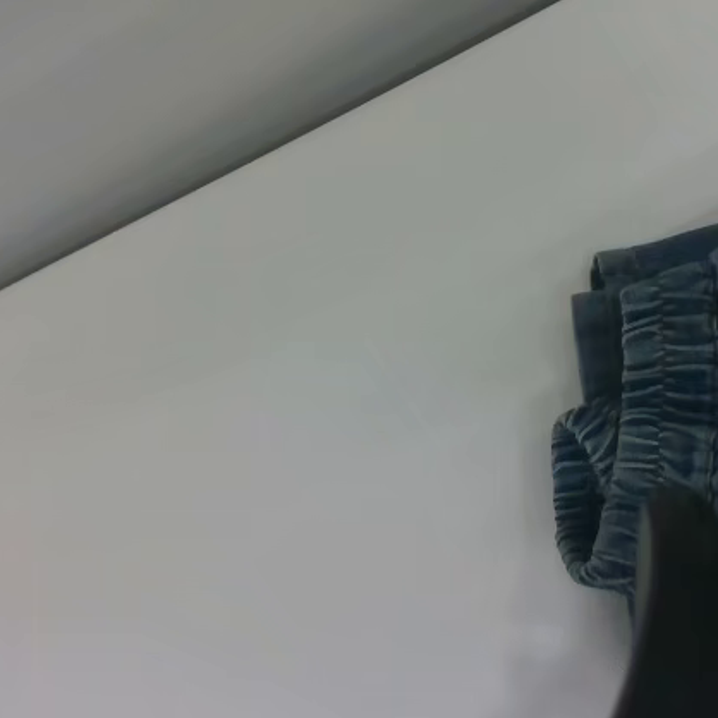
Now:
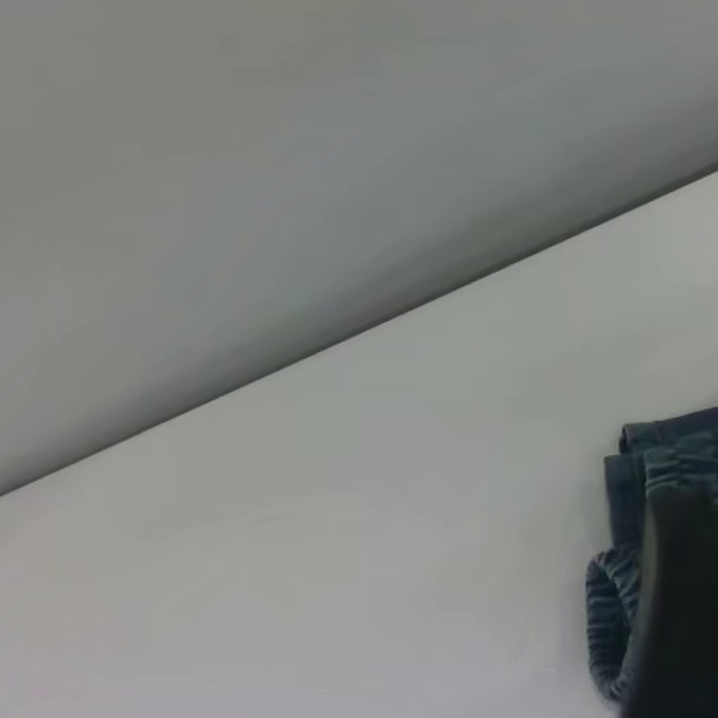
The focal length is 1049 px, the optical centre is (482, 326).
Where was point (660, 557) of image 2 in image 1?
on the gripper
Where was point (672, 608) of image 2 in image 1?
on the gripper
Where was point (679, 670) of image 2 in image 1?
on the gripper
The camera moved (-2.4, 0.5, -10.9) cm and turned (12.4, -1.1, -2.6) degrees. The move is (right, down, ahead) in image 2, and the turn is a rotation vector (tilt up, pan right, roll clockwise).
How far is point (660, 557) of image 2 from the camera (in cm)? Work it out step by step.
Same point in image 1: it moves with the camera, so can't triangulate
Estimated depth: about 11.0 cm
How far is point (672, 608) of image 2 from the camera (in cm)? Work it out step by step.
Same point in image 1: it moves with the camera, so can't triangulate
Estimated depth: about 9.8 cm
